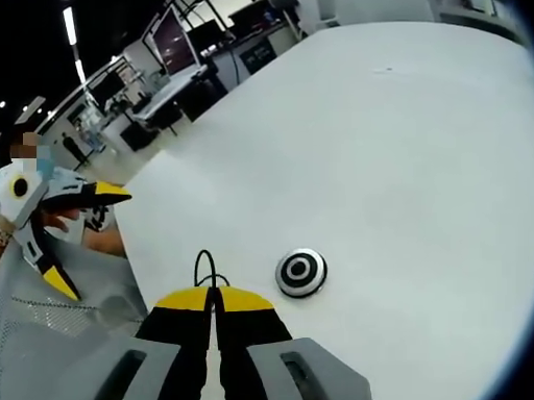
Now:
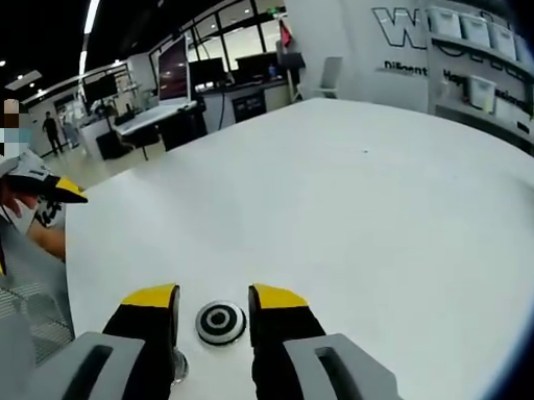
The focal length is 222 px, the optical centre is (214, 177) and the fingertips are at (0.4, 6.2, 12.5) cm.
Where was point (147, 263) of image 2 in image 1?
[208, 234]
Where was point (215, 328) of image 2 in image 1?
[296, 280]
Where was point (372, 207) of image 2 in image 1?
[412, 124]
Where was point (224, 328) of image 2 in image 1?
[306, 278]
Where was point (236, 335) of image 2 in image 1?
[319, 283]
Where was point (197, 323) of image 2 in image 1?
[277, 277]
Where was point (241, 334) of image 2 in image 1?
[323, 282]
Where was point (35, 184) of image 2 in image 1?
[73, 199]
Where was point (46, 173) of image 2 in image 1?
[80, 184]
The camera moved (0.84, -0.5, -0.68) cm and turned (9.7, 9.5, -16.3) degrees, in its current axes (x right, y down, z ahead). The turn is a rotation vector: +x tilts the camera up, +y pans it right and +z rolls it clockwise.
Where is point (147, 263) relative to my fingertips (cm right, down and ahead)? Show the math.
Match in image 1: (208, 234)
Lens distortion: small
With the camera's turn undone = (208, 234) rotated by (-9.7, -9.5, 16.3) degrees = (147, 268)
Parallax in y = 268 − 263 = 5 px, too small to triangulate
Depth by eye ≈ 26.0 cm
Right of the camera ≈ -8.6 cm
Down from the camera ≈ 11.0 cm
From the fingertips = (right, down, depth) − fingertips = (-8.6, 11.0, 26.0) − (0.4, 6.2, 12.5) = (-9.0, 4.8, 13.5) cm
Between the fingers? no
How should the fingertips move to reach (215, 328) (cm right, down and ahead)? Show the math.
Match in image 1: (296, 280)
Lens distortion: too large to triangulate
Depth by eye ≈ 15.1 cm
Right of the camera ≈ 0.0 cm
Down from the camera ≈ 12.4 cm
From the fingertips = (right, down, depth) − fingertips = (0.0, 12.4, 15.1) − (0.4, 6.2, 12.5) = (-0.4, 6.2, 2.6) cm
Between the fingers? no
